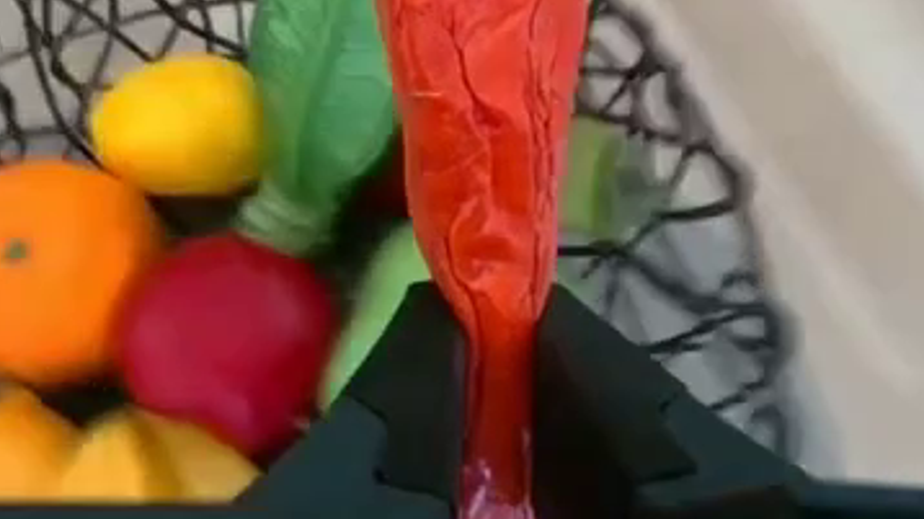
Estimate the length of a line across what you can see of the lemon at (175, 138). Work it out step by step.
Physical span ≈ 4.8 cm
Edges: (175, 58), (175, 194)
Span in the image = 194 − 58 = 136 px
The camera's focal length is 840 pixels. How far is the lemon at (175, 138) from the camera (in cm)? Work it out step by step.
Distance = focal length × physical span / span in the image = 840 × 4.8 / 136 = 29.6 cm
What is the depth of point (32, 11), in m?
0.361
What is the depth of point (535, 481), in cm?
8.3
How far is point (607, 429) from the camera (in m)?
0.065
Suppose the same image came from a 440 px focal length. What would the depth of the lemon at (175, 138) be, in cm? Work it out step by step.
Distance = focal length × physical span / span in the image = 440 × 4.8 / 136 = 15.5 cm
